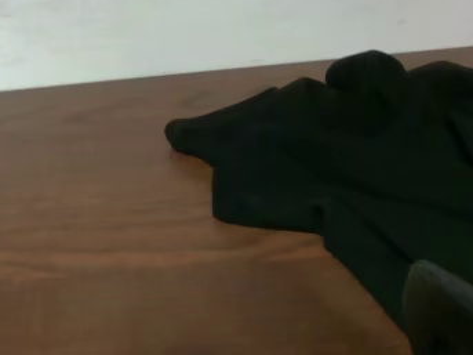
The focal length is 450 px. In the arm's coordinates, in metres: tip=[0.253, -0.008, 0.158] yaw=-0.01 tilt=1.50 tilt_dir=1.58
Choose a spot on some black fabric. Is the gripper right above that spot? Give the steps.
Black fabric: pixel (450, 173)
Where the gripper would land: below the image
Gap right in the image ≈ 0.185 m
Gap up in the image ≈ 0.222 m
Image right, in the arm's axes = (cos(yaw), sin(yaw)) = (cos(-0.01), sin(-0.01)) = (1.000, -0.010)
Image up, in the arm's axes = (-sin(yaw), cos(yaw)) = (0.010, 1.000)
Move = gap right * image right + gap up * image up = 0.185 * (1.000, -0.010) + 0.222 * (0.010, 1.000) = (0.187, 0.220) m
New position = tip + move = (0.253, -0.008) + (0.187, 0.220) = (0.440, 0.212) m
Length of the move = sqrt(0.187^2 + 0.220^2) = 0.289 m
Lined up (within 0.02 m)? 0.289 >= 0.02, so no
